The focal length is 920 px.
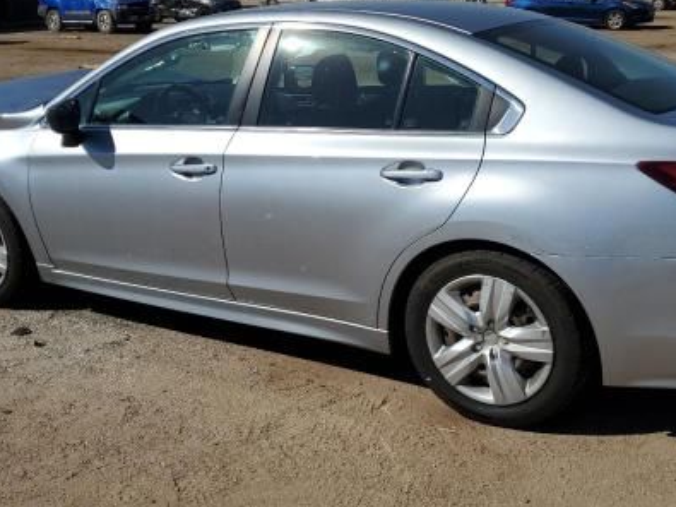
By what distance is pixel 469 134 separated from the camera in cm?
342

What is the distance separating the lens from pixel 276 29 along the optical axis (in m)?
3.98

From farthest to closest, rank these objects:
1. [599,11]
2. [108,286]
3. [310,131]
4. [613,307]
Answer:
1. [599,11]
2. [108,286]
3. [310,131]
4. [613,307]

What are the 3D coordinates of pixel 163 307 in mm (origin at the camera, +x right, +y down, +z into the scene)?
(-832, 255, 4445)

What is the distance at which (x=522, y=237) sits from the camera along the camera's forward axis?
324 centimetres

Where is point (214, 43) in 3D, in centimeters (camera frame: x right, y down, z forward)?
(-56, -95, 415)

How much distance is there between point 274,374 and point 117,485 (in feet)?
3.31

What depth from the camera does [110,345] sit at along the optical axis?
178 inches

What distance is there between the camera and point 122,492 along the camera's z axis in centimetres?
327

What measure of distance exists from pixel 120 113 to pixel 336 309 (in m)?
1.47

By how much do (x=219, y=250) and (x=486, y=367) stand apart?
1290mm

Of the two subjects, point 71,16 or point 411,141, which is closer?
point 411,141

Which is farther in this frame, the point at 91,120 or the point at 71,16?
the point at 71,16

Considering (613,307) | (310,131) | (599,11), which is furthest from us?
(599,11)

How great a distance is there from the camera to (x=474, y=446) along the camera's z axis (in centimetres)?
346

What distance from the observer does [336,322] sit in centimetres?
385

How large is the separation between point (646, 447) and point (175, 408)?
6.12 ft

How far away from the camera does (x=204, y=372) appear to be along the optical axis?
4.18m

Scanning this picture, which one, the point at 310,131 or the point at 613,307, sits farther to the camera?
the point at 310,131

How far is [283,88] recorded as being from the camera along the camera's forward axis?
154 inches

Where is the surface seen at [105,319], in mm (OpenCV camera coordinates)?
(-1211, 341, 4860)

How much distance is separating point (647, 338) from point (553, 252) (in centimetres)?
44

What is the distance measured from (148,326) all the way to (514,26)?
92.7 inches
